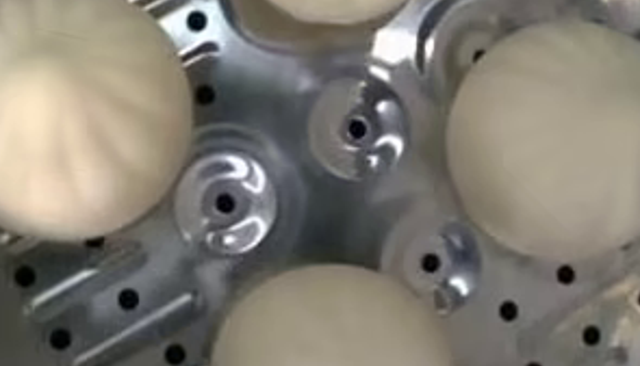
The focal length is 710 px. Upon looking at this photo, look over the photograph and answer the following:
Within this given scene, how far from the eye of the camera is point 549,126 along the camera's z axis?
0.695 feet

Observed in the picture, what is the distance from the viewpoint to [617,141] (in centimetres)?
20.8

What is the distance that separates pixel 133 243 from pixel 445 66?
0.12 meters

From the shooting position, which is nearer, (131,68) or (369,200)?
(131,68)

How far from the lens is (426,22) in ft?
0.83

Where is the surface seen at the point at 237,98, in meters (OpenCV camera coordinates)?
(-0.028, -0.028, 0.241)

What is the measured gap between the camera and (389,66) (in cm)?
24.9

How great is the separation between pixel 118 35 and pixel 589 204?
0.14 metres

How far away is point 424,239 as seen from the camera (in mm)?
244

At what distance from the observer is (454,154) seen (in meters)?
0.24

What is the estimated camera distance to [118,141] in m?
0.19

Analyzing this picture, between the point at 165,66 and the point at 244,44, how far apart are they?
44mm

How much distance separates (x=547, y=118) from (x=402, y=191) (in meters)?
0.06

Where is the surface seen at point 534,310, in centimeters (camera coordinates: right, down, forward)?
(7.4, 4.4, 24.5)

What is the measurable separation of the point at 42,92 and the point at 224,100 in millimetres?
70

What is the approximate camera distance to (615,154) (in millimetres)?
209

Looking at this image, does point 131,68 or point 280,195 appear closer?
point 131,68

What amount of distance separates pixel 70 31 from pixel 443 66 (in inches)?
4.94

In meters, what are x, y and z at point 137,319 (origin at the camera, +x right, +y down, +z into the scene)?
(-0.060, 0.045, 0.229)

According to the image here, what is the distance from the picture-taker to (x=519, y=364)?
243 millimetres

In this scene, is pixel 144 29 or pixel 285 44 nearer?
pixel 144 29
